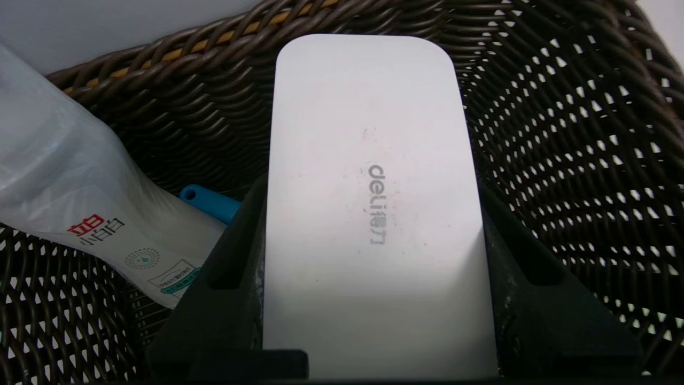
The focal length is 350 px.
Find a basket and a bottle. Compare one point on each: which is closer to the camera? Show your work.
Basket: at (570, 79), depth ≈ 14.6 cm
Bottle: at (82, 199), depth ≈ 10.6 cm
Compare the depths: 10.6 < 14.6
Closer: bottle
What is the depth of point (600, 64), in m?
0.133
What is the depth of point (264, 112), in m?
0.166
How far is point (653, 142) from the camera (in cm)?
12.5
